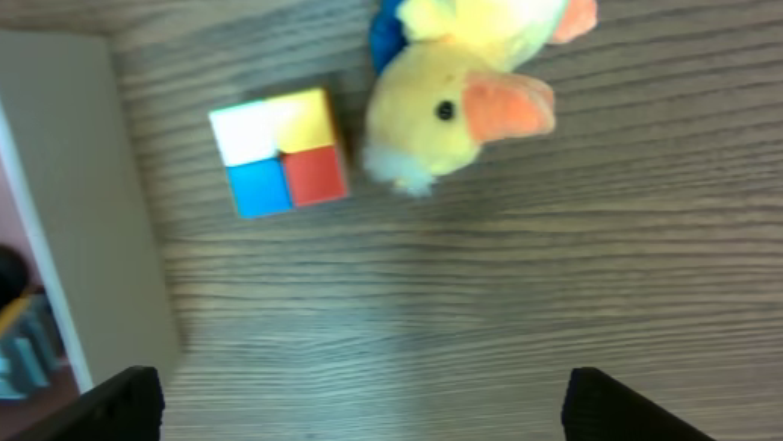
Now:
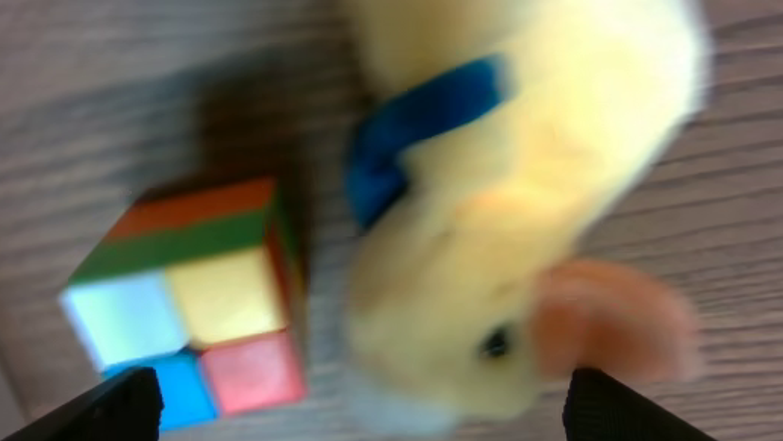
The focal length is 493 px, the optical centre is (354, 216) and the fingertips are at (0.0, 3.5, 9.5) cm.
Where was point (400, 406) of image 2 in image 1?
[394, 155]
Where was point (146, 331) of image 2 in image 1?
[253, 143]
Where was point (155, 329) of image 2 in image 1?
[258, 143]
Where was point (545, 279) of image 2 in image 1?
[472, 75]
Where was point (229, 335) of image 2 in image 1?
[300, 148]
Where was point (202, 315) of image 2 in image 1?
[285, 134]
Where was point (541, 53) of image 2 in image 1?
out of view
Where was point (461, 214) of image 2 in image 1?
[428, 45]
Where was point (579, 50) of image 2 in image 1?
out of view
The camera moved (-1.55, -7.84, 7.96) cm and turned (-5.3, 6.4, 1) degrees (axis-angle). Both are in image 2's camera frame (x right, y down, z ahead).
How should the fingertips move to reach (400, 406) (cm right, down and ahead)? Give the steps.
In image 1: (394, 155)
Lens distortion: small
Without the rotation = (394, 155) rotated by (5.3, -6.4, -1) degrees = (338, 108)
Parallax in y = 108 - 406 = -298 px
Pixels from centre = 108 - 216 = -108 px
Depth = (focal length × move down - pixels from centre × move ahead) / parallax = (493 × (-7.84) - (-108) × 7.96) / (-298) = (-3865.12 - (-859.68)) / (-298) = -3005.44 / (-298) = 10.1 cm
Right of the camera = (x - centre x) × depth / focal length = (400 - 354) × 10.1 / 493 = 0.9 cm
Down from the camera = (y - centre y) × depth / focal length = (406 - 216) × 10.1 / 493 = 3.9 cm
Offset = (right, down, depth) - fingertips = (0.9, 3.9, 10.1) - (0.0, 3.5, 9.5) = (0.9, 0.4, 0.6) cm
Is that point where the fingertips would close? yes
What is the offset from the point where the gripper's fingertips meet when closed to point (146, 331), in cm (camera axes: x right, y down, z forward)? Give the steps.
In image 1: (253, 143)
Lens distortion: small
Without the rotation = (253, 143) rotated by (5.3, -6.4, -1) degrees = (190, 95)
Parallax in y = 95 - 331 = -236 px
Pixels from centre = 95 - 216 = -121 px
Depth = (focal length × move down - pixels from centre × move ahead) / parallax = (493 × (-7.84) - (-121) × 7.96) / (-236) = (-3865.12 - (-963.16)) / (-236) = -2901.96 / (-236) = 12.3 cm
Right of the camera = (x - centre x) × depth / focal length = (146 - 354) × 12.3 / 493 = -5.2 cm
Down from the camera = (y - centre y) × depth / focal length = (331 - 216) × 12.3 / 493 = 2.9 cm
Offset = (right, down, depth) - fingertips = (-5.2, 2.9, 12.3) - (0.0, 3.5, 9.5) = (-5.2, -0.6, 2.8) cm
Is that point where the fingertips would close? no
